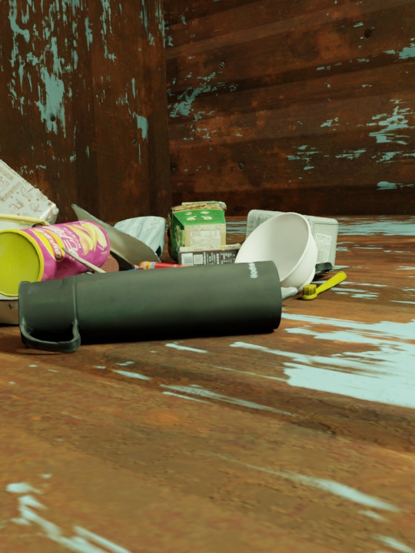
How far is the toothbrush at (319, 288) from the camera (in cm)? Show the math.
Edges: (301, 295), (346, 277)
True span parallel to the image plane ≈ 6.4 cm
Span in the image = √((346 - 301)² + (295 - 277)²) = 48 px
Focal length ≈ 710 px
Distance from the camera = focal length × true span / span in the image = 710 × 6.4 / 48 = 94.7 cm
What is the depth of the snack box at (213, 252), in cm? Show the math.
Edges: (177, 256), (237, 252)
True span parallel to the image plane ≈ 10.0 cm
Span in the image = √((237 - 177)² + (256 - 252)²) = 60 px
Distance from the camera = focal length × true span / span in the image = 710 × 10.0 / 60 = 118.3 cm
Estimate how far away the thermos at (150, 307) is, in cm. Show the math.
Edges: (18, 318), (280, 293)
True span parallel to the image plane ≈ 24.8 cm
Span in the image = √((280 - 18)² + (318 - 293)²) = 263 px
Distance from the camera = focal length × true span / span in the image = 710 × 24.8 / 263 = 67.0 cm
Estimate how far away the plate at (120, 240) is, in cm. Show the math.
Edges: (72, 208), (159, 258)
True span parallel to the image plane ≈ 16.1 cm
Span in the image = √((159 - 72)² + (258 - 208)²) = 100 px
Distance from the camera = focal length × true span / span in the image = 710 × 16.1 / 100 = 114.3 cm
